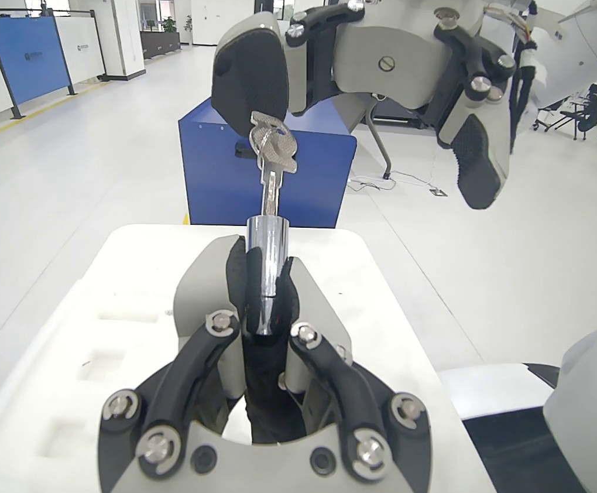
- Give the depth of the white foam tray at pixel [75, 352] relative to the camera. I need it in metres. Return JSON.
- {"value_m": 0.33}
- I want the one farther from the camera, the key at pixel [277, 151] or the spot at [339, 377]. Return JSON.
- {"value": "key at pixel [277, 151]"}
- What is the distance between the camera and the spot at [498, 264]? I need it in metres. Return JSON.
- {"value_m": 1.85}
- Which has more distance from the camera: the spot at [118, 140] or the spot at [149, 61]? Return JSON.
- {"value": "spot at [149, 61]"}
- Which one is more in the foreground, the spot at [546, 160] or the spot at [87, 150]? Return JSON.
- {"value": "spot at [87, 150]"}
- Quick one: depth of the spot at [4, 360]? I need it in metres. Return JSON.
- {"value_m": 0.84}
